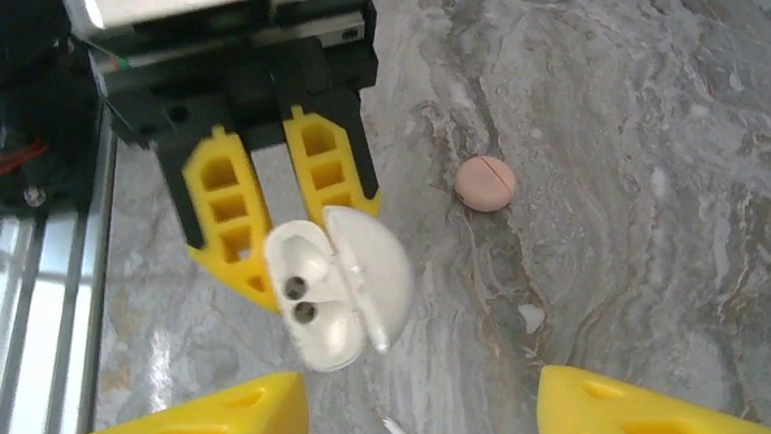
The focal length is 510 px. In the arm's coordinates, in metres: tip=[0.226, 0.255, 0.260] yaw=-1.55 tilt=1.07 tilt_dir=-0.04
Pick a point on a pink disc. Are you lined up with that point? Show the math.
Pink disc: pixel (484, 183)
Where the gripper would land if lowered vertically: below the picture
Gap right in the picture ~ 0.075 m
Gap up in the picture ~ 0.224 m
Picture right, in the arm's axes = (cos(yaw), sin(yaw)) = (cos(-1.55), sin(-1.55)) = (0.021, -1.000)
Picture up, in the arm's axes = (-sin(yaw), cos(yaw)) = (1.000, 0.021)
Move = gap right * picture right + gap up * picture up = 0.075 * (0.021, -1.000) + 0.224 * (1.000, 0.021) = (0.226, -0.070) m
Target = tip + move = (0.226, 0.255) + (0.226, -0.070) = (0.452, 0.185) m
Distance to move = sqrt(0.226**2 + (-0.070)**2) = 0.237 m
Lined up (within 0.02 m)? 0.237 >= 0.02, so no
